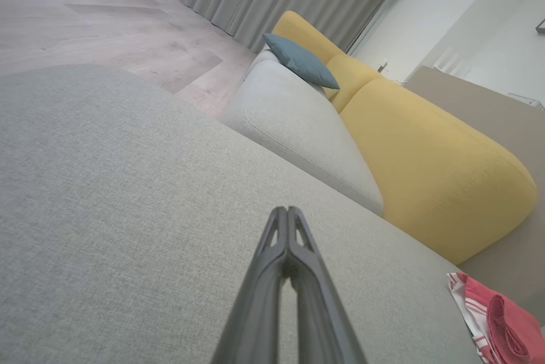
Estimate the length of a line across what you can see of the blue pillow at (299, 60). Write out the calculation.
Actual span ≈ 65.9 cm
Endpoints: (263, 33), (339, 89)
Span in pixels = √((339 - 263)² + (89 - 33)²) = 94 px
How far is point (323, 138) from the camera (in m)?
0.77
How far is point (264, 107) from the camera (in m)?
0.69
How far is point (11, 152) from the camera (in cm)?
18.4
